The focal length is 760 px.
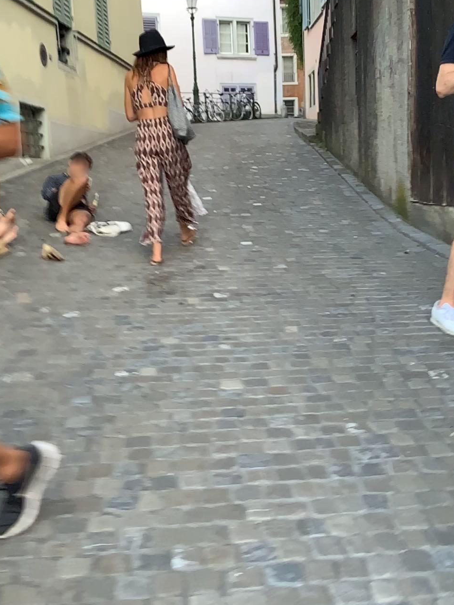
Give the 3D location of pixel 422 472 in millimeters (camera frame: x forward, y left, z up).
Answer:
(2546, -651, -565)

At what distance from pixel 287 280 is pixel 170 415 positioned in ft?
6.42

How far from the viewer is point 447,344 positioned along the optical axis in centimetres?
375

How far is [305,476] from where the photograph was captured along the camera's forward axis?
2.55m

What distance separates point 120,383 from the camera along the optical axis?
336 cm

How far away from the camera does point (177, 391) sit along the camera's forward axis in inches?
129

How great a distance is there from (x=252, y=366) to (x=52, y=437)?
1.03m

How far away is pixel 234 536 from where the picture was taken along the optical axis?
7.31 ft

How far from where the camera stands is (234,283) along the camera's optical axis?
4.72 meters

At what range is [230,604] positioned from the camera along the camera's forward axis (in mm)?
1961

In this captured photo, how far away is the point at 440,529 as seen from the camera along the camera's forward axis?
2231 millimetres

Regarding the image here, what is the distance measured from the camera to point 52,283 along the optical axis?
15.1 feet

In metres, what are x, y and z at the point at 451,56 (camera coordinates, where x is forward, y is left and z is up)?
(3.81, -1.16, 1.27)

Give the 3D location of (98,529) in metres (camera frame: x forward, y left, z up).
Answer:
(2.27, 0.37, -0.66)
